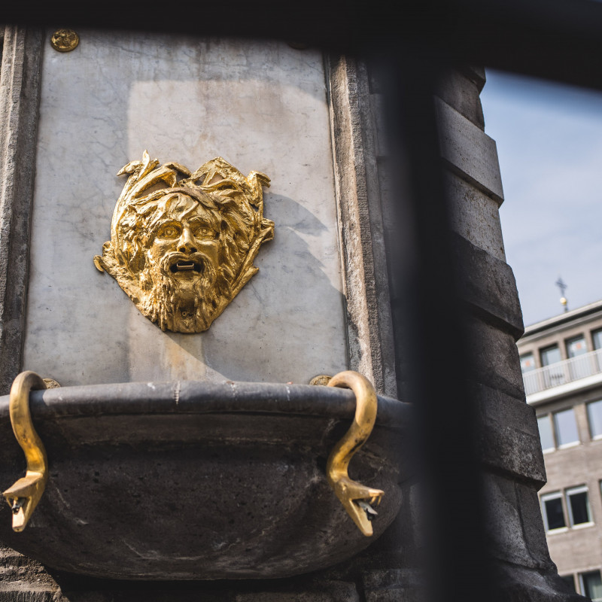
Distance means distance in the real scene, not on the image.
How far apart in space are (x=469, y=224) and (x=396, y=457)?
211cm

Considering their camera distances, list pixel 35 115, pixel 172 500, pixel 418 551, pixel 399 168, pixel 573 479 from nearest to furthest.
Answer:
pixel 399 168 < pixel 172 500 < pixel 418 551 < pixel 35 115 < pixel 573 479

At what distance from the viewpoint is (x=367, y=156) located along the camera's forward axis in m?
5.02

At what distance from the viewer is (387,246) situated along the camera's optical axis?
15.6 feet

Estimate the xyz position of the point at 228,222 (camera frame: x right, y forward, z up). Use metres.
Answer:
(-0.34, 4.67, 0.36)

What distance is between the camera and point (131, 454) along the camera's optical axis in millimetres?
3207

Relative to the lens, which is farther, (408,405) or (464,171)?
(464,171)

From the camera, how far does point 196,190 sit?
182 inches

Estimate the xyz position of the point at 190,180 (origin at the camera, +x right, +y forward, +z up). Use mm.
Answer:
(-525, 4766, 568)

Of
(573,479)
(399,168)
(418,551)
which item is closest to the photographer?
(399,168)

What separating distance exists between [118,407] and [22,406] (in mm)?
289

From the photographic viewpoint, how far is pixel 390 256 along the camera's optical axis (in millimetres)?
4680

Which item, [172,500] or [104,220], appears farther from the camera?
[104,220]

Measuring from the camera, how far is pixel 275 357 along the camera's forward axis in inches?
177

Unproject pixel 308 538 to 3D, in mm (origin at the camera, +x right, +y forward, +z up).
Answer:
(24, 3432, -809)

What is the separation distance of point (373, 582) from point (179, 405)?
137 cm

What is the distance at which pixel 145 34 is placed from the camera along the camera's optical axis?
113cm

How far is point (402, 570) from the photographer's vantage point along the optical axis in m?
4.00

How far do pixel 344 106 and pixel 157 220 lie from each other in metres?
1.27

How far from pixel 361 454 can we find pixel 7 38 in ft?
9.91

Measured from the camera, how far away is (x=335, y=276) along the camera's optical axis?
4.72m

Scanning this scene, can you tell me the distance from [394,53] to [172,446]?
237cm
